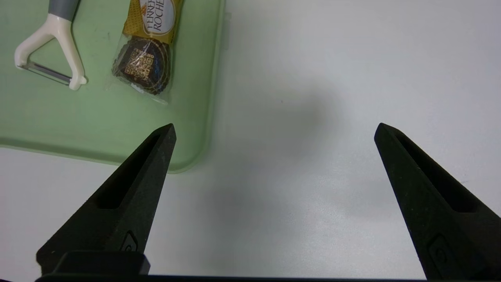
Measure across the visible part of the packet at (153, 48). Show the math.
Actual span ≈ 4.4 cm
Endpoints: (119, 44), (173, 51)
Span in pixels = √((173 - 119)² + (51 - 44)²) = 54 px
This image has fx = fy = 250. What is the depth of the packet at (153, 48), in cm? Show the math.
Distance from the camera = focal length × actual span / span in pixels = 250 × 4.4 / 54 = 20.4 cm
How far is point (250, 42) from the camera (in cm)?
21.6
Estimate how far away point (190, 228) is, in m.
0.231
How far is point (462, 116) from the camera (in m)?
0.196
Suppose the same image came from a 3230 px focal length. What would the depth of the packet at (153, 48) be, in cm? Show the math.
Distance from the camera = focal length × actual span / span in pixels = 3230 × 4.4 / 54 = 263.2 cm
